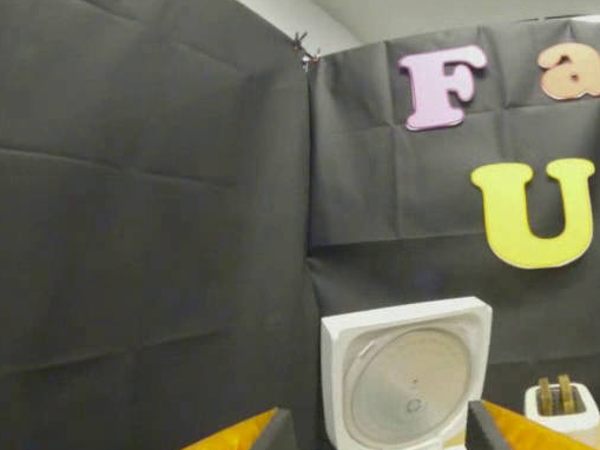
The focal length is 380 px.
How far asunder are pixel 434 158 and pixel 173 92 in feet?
2.43

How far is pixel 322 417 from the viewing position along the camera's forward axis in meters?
1.01

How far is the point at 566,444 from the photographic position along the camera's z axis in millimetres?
78

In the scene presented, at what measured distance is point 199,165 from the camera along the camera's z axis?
2.971 ft

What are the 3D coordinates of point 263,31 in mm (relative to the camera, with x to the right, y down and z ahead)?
(-165, -789, 1196)

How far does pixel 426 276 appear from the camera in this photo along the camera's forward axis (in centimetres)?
95.6

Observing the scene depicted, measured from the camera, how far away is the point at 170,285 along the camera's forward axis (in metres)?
0.78

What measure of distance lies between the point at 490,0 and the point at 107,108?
3.11m

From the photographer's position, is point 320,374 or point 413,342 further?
point 320,374

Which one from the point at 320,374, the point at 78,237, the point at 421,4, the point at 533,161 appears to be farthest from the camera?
the point at 421,4

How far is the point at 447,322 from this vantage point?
41.8 centimetres

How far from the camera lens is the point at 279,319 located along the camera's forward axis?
102.5cm

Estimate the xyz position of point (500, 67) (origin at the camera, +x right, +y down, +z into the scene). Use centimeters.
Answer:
(59.7, -57.9, 96.6)

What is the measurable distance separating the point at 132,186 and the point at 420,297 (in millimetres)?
774

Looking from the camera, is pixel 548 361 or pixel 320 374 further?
pixel 320 374

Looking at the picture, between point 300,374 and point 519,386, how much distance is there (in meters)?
0.61

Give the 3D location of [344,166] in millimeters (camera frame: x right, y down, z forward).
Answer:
(139, -212, 1182)

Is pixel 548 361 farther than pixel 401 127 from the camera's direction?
No

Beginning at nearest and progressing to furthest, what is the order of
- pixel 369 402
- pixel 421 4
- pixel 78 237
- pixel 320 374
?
pixel 369 402
pixel 78 237
pixel 320 374
pixel 421 4

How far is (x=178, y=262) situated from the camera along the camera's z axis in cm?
81.0

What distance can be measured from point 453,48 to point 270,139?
70.4cm

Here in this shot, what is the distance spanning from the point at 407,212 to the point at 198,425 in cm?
83.5

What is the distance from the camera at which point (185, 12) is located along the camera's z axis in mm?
890
